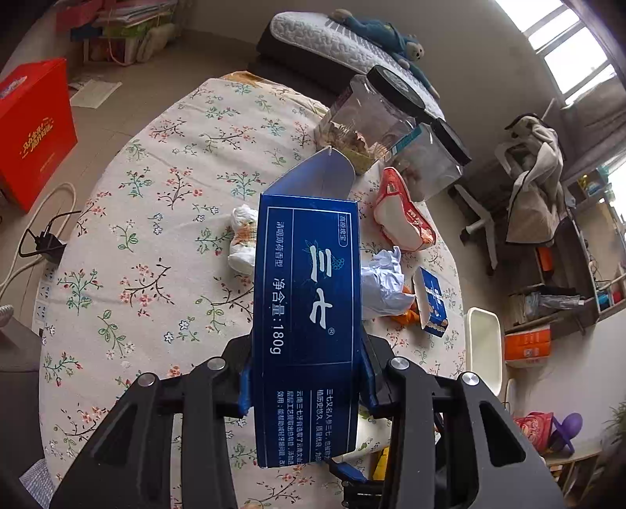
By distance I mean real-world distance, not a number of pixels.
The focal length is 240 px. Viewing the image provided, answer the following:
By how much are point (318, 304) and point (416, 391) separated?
0.150 ft

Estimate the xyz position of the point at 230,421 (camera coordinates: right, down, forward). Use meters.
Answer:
(-0.070, 0.147, 0.174)

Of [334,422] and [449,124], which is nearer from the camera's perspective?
[334,422]

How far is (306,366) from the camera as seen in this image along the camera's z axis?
0.081 m

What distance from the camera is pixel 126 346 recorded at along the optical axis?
0.156 m

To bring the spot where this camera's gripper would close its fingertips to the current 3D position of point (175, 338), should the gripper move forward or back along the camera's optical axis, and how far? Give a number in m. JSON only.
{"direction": "forward", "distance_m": 0.051}

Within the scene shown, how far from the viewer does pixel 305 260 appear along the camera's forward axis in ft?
0.285

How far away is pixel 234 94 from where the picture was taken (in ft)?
1.035

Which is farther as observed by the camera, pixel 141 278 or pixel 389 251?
pixel 389 251

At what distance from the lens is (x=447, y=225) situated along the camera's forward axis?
1071mm

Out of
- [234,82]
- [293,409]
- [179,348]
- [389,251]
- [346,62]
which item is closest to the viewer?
[293,409]

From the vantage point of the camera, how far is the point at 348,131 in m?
0.304

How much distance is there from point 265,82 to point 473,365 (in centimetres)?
85.9

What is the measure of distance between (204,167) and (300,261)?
9.32 inches

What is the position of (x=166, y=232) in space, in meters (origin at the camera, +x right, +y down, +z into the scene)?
(-0.140, -0.026, 0.210)

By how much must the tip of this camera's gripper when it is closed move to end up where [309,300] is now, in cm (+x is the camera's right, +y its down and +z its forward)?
(0.1, -2.0, -4.6)

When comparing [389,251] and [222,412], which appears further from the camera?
[389,251]

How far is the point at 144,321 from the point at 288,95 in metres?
0.411

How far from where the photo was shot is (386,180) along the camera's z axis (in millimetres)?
332

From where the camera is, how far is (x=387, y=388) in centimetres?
6.9

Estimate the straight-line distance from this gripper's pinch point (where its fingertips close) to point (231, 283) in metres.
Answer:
0.122

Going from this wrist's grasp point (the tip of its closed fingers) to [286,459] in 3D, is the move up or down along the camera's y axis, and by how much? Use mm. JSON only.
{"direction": "down", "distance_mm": 49}

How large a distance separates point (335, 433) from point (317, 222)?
0.286 ft

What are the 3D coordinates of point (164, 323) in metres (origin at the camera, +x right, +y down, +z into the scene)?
(-0.127, 0.056, 0.182)

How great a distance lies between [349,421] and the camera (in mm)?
84

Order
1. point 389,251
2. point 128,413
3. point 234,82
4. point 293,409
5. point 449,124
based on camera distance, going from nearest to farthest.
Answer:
point 128,413
point 293,409
point 389,251
point 234,82
point 449,124

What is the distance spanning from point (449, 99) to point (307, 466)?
146.8 cm
